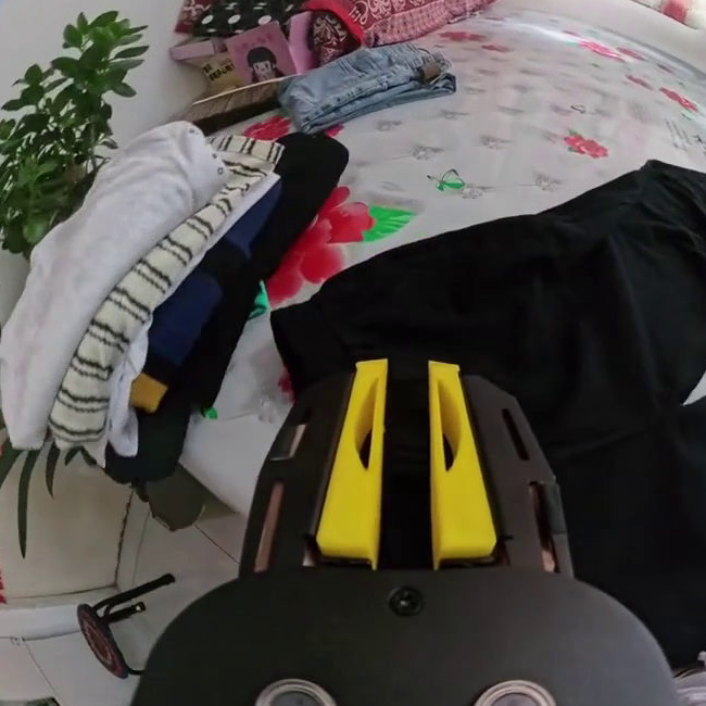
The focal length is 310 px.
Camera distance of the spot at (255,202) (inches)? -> Approximately 12.5 inches.
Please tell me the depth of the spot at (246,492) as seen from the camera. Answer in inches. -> Approximately 12.2 inches.
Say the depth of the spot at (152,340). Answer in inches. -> Estimated at 10.2 inches.
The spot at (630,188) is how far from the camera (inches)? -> Roughly 10.8 inches.
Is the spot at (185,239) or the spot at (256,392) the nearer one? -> Going with the spot at (185,239).
